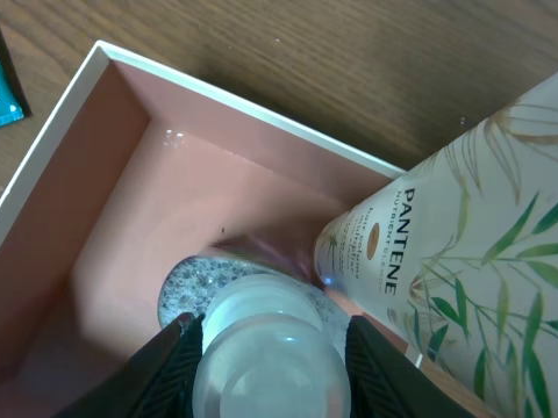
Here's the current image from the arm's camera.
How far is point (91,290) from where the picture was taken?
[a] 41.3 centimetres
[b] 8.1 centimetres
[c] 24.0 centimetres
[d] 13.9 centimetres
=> c
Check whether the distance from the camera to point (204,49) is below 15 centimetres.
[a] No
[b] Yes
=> a
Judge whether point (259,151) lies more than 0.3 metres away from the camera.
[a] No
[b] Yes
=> a
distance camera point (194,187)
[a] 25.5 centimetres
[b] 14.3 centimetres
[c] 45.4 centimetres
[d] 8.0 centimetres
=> a
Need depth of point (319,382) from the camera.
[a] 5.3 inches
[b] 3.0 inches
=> b
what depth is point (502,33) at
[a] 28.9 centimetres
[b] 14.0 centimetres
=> a
